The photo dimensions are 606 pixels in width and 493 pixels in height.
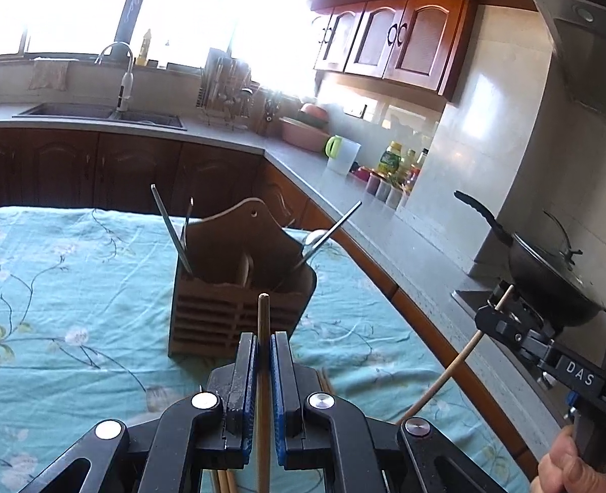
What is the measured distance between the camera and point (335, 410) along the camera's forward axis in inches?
2.81

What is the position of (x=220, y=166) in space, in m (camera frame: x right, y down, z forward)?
(-0.348, -0.348, 1.290)

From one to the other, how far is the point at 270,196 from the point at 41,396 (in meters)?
1.109

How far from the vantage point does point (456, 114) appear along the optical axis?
2.885ft

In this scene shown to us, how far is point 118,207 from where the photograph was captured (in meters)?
1.171

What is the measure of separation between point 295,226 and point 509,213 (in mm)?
704

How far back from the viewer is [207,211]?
1374 mm

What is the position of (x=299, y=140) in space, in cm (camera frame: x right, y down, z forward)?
(-1.1, -59.0, 167.8)

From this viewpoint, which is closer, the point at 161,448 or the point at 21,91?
the point at 161,448

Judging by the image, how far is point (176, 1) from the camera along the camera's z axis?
1.324 m

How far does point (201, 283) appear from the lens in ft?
0.960

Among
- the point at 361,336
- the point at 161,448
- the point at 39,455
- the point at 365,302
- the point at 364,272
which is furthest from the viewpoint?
the point at 364,272

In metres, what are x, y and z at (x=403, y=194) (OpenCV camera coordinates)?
(0.373, -0.194, 1.109)

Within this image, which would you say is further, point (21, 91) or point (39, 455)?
point (21, 91)

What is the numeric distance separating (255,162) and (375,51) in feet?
2.420

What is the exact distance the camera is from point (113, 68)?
124.0cm

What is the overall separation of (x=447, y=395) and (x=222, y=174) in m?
1.193

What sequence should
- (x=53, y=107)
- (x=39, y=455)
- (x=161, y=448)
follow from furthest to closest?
(x=53, y=107) > (x=39, y=455) > (x=161, y=448)

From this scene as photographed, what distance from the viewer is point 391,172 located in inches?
53.11

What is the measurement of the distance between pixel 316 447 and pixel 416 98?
4.459 feet

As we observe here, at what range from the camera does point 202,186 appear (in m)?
1.299

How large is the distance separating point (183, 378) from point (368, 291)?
1.412 feet

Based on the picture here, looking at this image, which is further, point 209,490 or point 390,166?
point 390,166
